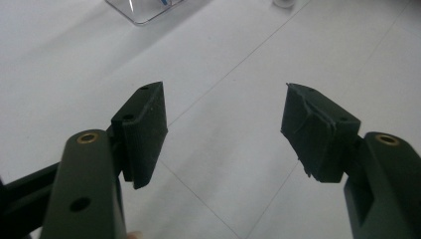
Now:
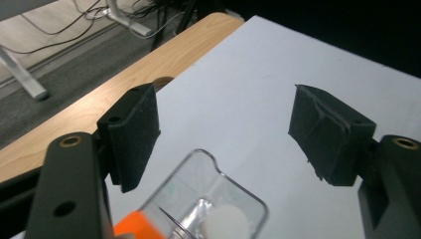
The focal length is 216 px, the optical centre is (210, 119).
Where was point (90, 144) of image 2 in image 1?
on the gripper
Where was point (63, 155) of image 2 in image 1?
on the gripper
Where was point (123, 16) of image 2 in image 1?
out of view
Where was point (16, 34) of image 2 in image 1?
out of view
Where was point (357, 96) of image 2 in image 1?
out of view
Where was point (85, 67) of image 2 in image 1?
out of view
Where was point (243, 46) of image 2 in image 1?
out of view
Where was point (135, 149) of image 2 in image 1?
on the gripper
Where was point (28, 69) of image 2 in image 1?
out of view
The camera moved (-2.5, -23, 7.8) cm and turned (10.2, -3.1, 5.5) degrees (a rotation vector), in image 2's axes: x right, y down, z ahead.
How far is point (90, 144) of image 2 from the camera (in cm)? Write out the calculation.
Same point in image 1: it moves with the camera, so can't triangulate
Depth by eye ≈ 7.2 cm
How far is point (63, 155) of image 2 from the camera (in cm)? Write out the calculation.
Same point in image 1: it moves with the camera, so can't triangulate
Depth by eye ≈ 6.7 cm
